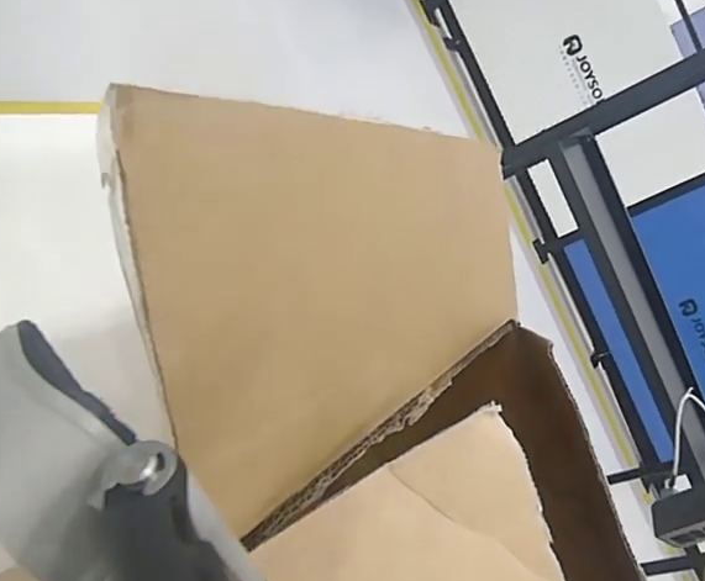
1. Compare the spot at (127, 523) with the spot at (654, 221): which one is closer to the camera?
A. the spot at (127, 523)
B. the spot at (654, 221)
A
2. Depth to the spot at (648, 165), please.
A. 170 inches
B. 109 inches
B
3. Depth estimate for the spot at (298, 313), please.
A. 3 inches
B. 8 inches
C. 5 inches
B
